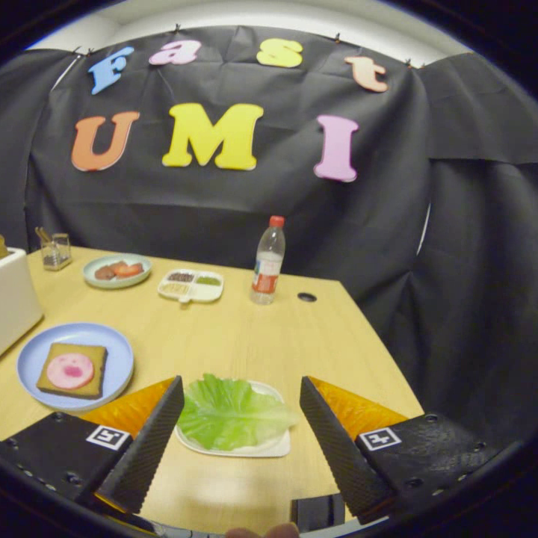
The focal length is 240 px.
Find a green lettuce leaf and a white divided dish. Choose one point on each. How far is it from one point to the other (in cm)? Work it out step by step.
Green lettuce leaf: at (234, 417), depth ~ 23.6 cm
White divided dish: at (181, 290), depth ~ 58.3 cm
Offset in the image plane ~ 21.5 cm
Depth offset = 58.3 - 23.6 = 34.7 cm
Total distance = sqrt(offset in the image plane**2 + depth offset**2) = sqrt(21.5**2 + 34.7**2) = 40.8 cm
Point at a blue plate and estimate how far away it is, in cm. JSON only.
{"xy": [75, 333], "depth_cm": 33.0}
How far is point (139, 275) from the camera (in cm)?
59.7
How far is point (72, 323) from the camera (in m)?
0.331
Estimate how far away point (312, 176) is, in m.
0.793
